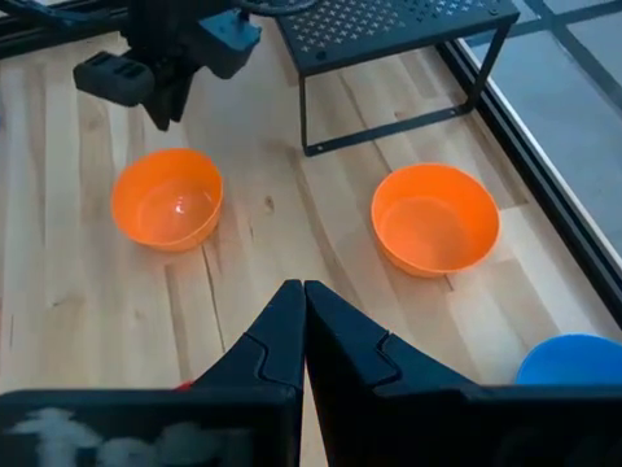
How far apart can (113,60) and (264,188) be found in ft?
0.695

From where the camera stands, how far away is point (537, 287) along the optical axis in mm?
431

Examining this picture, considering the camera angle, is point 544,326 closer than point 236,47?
No

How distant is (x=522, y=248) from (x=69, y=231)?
491mm

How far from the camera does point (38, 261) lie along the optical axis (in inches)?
17.32

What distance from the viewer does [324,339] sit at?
0.084m

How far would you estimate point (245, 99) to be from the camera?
1.797 ft

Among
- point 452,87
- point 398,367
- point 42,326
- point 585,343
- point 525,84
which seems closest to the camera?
point 398,367

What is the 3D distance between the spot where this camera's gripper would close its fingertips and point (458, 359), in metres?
0.333

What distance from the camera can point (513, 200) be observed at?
0.477m

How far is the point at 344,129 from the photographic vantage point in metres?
0.523

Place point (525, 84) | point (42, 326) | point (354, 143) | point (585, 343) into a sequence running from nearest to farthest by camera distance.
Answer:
point (585, 343), point (42, 326), point (354, 143), point (525, 84)

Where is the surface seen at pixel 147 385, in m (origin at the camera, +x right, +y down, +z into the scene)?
(-0.154, 0.143, 0.383)

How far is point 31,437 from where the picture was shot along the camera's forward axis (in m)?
0.032

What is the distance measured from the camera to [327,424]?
0.282 feet

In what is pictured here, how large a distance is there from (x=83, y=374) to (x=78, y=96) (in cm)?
38.0

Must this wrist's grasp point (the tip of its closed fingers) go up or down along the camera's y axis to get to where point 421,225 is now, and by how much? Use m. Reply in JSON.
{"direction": "up", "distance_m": 0.027}

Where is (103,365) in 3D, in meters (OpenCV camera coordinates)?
(-0.201, 0.128, 0.391)

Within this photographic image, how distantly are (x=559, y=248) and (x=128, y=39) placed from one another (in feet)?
1.505

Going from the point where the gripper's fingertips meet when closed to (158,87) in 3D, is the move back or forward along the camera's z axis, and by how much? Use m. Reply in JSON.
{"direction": "forward", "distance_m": 0.248}

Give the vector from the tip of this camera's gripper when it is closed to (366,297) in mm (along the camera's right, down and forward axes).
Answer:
(53, 46, 316)

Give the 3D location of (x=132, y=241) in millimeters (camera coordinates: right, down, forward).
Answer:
(-198, 9, 452)

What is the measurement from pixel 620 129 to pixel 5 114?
1.854m

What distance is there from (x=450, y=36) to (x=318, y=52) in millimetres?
128

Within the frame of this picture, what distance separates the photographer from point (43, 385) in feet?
1.246

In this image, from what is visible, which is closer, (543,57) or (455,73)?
(455,73)

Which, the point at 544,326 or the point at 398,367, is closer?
the point at 398,367
